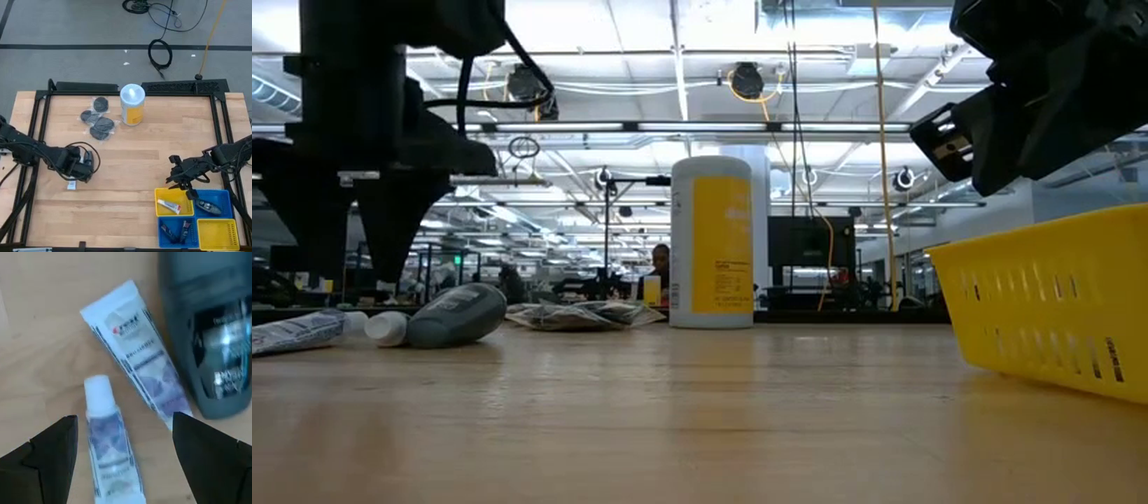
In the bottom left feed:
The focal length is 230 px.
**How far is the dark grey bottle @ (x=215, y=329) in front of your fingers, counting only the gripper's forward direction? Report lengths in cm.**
1.4 centimetres

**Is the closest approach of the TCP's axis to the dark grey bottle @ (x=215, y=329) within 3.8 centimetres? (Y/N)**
N

